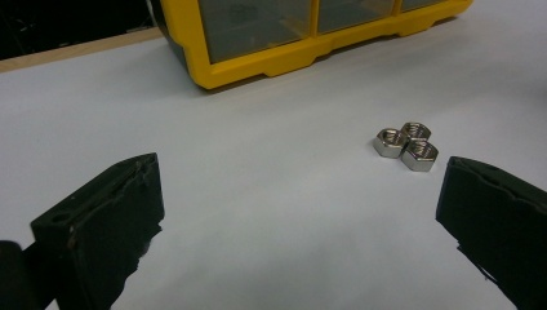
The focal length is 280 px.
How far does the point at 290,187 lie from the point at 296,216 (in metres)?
0.023

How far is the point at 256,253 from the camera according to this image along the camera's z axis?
0.162m

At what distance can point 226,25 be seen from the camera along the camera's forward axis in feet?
0.836

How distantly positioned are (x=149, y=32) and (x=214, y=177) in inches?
11.18

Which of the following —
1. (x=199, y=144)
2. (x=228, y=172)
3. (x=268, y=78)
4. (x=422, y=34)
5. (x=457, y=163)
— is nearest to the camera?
(x=457, y=163)

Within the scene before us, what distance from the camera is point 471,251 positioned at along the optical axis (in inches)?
3.03

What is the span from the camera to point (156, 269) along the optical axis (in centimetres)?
15.7

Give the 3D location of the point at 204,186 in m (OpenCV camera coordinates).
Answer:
(-0.049, 0.022, 0.197)

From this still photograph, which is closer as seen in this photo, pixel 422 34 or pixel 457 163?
pixel 457 163

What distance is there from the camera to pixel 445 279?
15.0 centimetres

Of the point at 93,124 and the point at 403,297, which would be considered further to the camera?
the point at 93,124

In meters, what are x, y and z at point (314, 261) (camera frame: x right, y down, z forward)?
(0.023, 0.060, 0.158)

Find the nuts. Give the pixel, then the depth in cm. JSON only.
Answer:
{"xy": [407, 147], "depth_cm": 20.4}

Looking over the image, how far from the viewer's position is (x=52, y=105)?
26.7 cm

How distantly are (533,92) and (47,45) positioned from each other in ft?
6.207

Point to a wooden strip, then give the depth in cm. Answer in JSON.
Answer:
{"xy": [71, 52], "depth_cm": 35.4}

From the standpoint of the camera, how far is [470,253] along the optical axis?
7.8cm

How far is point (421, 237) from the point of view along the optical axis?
0.549 feet

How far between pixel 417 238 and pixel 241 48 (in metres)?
0.222
